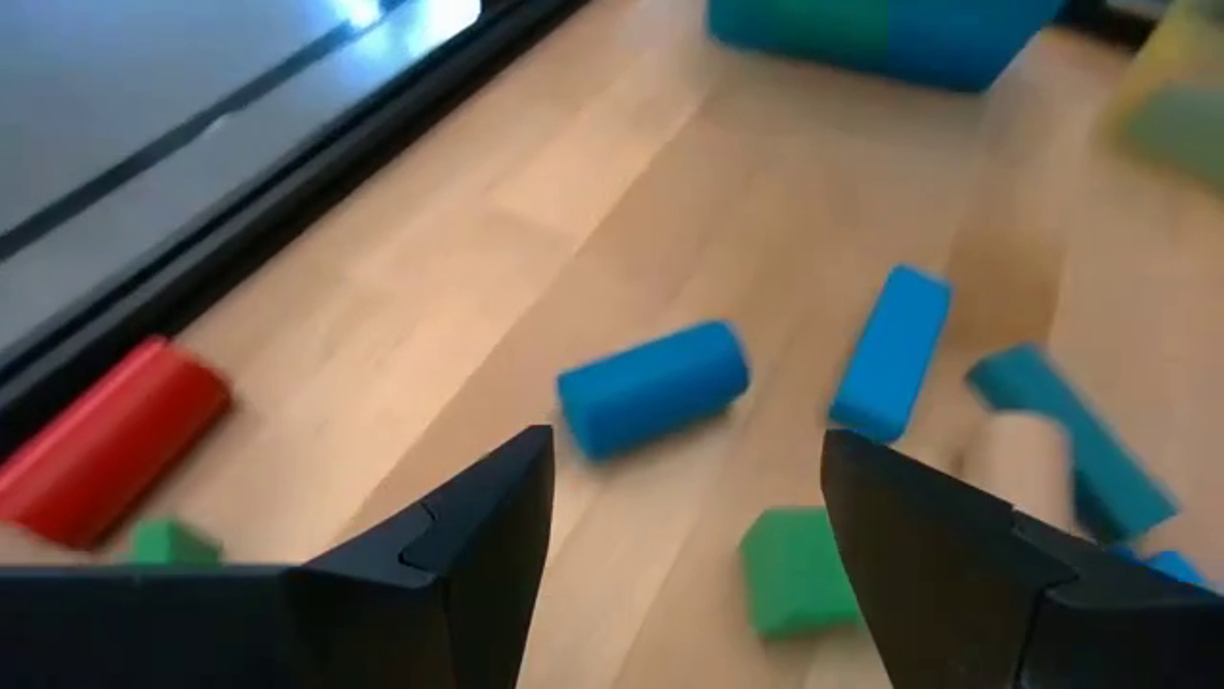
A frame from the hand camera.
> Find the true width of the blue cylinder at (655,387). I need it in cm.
3.1 centimetres
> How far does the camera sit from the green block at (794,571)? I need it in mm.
166 millimetres
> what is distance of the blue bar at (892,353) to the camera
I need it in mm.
225 millimetres
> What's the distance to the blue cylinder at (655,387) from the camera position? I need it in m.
0.197 metres
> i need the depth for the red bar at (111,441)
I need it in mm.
176 millimetres
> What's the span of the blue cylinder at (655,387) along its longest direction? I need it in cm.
6.3 centimetres
